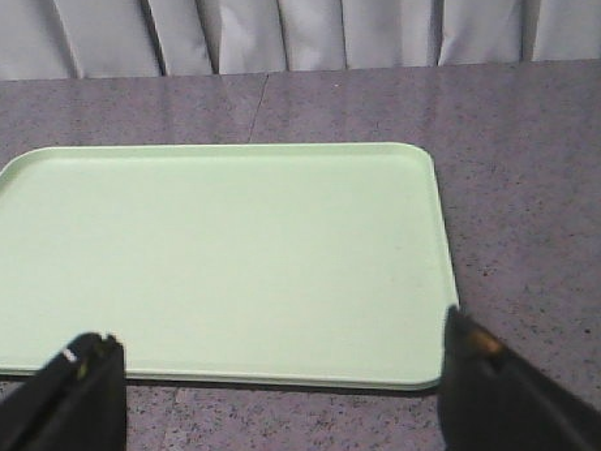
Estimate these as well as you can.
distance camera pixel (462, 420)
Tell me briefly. 10.6 cm.
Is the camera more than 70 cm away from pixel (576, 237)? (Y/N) N
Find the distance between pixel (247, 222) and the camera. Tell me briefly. It's roughly 49.1 cm from the lens.
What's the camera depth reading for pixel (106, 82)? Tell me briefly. I'd say 75.9 cm.
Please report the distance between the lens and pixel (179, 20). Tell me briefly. Around 71.9 cm.
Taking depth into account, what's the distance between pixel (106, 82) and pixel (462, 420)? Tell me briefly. They're about 73.2 cm apart.
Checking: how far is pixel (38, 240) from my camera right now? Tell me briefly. It's 49.3 cm away.
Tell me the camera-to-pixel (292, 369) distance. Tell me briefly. Depth: 37.5 cm.
